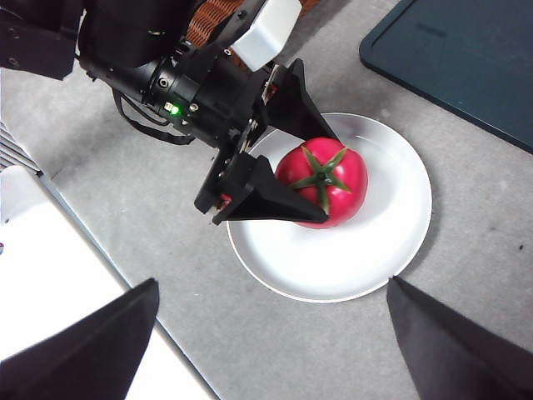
gripper tip distance to the tomato at x=322, y=170: 0.174 m
Euclidean distance to the plate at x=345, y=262 from fingertips: 0.215 m
